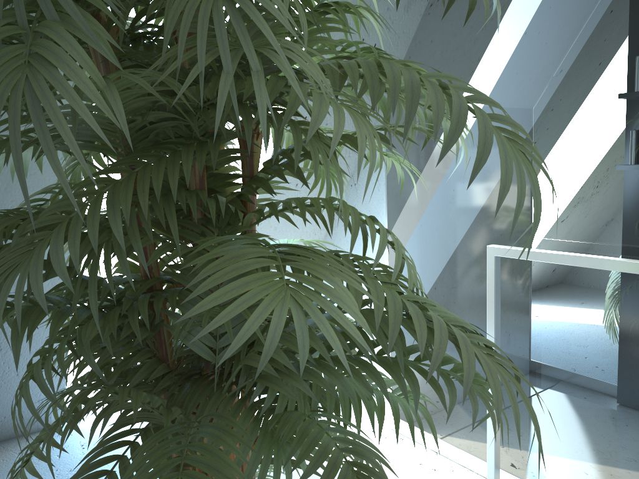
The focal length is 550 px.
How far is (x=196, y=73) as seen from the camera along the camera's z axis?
416 millimetres

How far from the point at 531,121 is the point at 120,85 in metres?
1.40

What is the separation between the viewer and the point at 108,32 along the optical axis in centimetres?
78

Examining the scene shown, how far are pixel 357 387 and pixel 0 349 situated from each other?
1759 millimetres

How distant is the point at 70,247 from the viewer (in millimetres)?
593

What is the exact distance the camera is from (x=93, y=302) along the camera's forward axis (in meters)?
0.66

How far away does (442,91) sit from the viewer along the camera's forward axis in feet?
1.94

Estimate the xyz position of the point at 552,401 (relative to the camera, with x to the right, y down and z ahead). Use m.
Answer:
(0.73, 0.50, 1.72)

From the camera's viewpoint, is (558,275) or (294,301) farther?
(558,275)

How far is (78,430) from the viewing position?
0.98 m

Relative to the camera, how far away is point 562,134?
62.9 inches

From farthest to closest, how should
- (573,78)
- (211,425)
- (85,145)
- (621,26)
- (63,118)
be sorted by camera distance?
(573,78)
(621,26)
(85,145)
(211,425)
(63,118)

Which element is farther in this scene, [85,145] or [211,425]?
[85,145]

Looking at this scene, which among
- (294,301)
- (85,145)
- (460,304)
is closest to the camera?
(294,301)

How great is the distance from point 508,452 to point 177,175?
166 centimetres

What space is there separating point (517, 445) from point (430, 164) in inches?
39.7

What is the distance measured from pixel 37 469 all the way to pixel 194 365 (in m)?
1.73

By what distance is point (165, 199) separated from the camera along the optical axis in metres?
0.72

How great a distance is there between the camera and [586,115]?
60.4 inches

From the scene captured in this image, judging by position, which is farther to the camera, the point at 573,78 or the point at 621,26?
the point at 573,78

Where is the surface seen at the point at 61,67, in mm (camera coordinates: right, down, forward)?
(-200, -134, 428)

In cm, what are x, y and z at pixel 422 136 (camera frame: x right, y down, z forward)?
(38, -38, 204)

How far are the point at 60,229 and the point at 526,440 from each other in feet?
5.53
